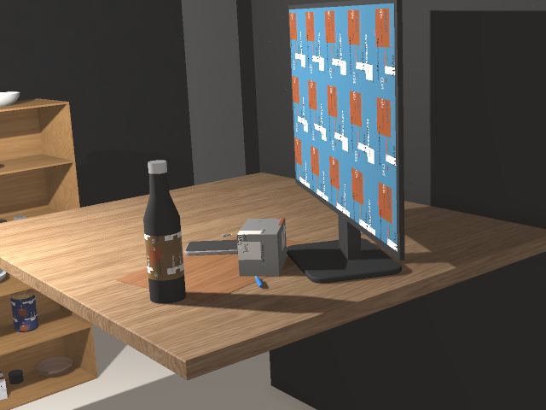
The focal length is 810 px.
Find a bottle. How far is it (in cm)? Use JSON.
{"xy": [163, 239], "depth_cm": 131.0}
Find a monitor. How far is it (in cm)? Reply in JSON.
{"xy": [350, 132], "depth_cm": 137.1}
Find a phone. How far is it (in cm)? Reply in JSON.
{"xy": [212, 248], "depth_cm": 161.2}
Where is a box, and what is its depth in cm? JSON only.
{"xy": [262, 247], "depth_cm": 143.8}
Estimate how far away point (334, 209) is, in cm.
150.6
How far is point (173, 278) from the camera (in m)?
1.329
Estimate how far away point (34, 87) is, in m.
4.007
